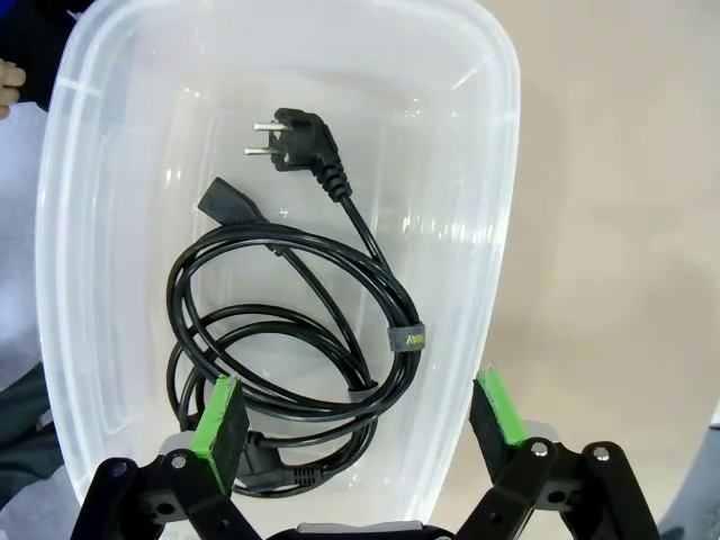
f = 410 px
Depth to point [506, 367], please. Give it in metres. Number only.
0.290
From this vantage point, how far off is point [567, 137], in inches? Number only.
10.1
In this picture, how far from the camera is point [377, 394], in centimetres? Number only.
23.3
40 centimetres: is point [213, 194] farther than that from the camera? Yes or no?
No
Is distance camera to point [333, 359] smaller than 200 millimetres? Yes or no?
No
